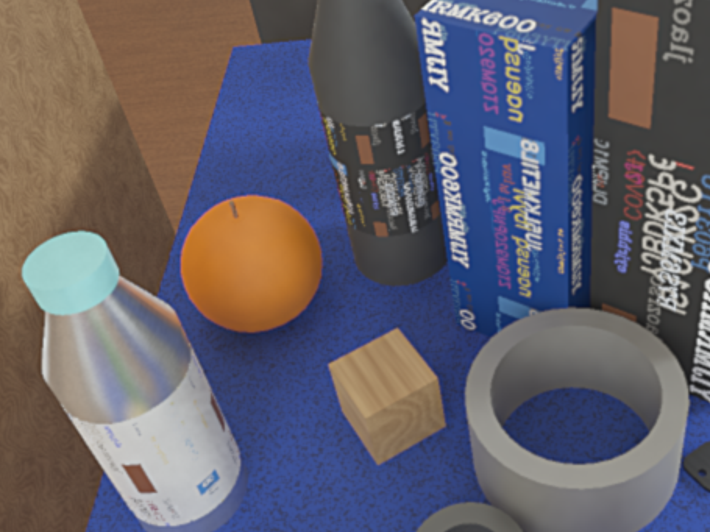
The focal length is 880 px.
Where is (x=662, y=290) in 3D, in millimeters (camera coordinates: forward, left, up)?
(393, -141, -12)

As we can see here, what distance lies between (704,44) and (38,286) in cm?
25.1

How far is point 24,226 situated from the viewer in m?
0.64

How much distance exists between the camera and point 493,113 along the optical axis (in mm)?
366

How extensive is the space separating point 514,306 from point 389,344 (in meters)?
0.07

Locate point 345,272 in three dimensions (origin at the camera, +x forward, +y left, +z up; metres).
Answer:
(0.534, 0.005, -0.004)

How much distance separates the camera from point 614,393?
435mm

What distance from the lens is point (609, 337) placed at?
0.41m

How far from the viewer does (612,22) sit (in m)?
0.32

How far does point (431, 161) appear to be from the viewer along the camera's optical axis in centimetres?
47.0

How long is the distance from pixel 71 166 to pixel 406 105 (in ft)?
1.20

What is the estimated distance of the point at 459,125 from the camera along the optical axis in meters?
0.38

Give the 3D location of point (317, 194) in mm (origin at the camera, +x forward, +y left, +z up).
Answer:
(591, 24, 48)

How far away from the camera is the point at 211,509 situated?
1.365 feet

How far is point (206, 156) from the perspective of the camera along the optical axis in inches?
25.23
